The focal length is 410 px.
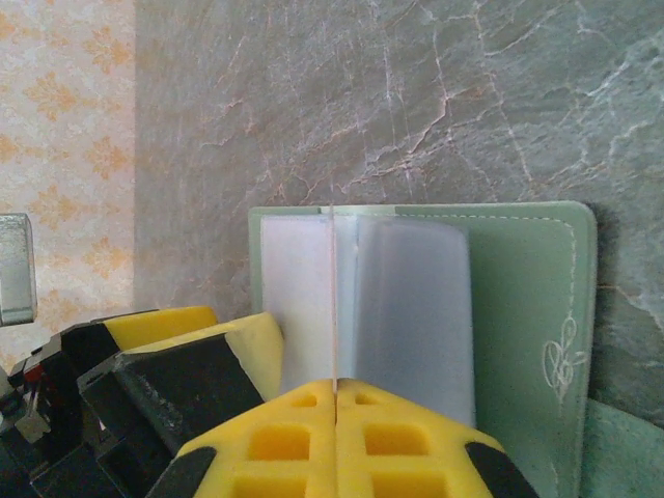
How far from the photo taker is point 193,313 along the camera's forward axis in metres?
0.25

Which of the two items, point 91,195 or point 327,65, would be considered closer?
point 327,65

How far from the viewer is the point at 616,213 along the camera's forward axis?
0.08 metres

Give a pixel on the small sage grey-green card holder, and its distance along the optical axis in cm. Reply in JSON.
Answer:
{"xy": [530, 301], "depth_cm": 9.6}

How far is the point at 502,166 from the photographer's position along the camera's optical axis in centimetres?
10.1

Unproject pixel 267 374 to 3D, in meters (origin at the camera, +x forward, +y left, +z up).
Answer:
(0.159, 0.027, -0.050)

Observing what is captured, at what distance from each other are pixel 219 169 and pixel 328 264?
0.17 metres

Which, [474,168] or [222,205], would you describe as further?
[222,205]

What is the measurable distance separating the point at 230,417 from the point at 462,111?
0.13 m

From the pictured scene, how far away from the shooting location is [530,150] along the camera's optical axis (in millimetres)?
95

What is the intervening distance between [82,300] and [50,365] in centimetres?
46.0

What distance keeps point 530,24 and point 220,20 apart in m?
0.23

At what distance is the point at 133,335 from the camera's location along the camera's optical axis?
23.4 centimetres

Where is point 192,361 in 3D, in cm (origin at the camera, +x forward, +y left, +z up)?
(13.9, 4.9, -4.0)

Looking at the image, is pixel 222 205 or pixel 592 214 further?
pixel 222 205

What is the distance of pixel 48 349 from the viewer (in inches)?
7.64

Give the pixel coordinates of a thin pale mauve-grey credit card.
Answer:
(332, 291)

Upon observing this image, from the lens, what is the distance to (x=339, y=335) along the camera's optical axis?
124mm

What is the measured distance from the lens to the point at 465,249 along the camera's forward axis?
0.10 m
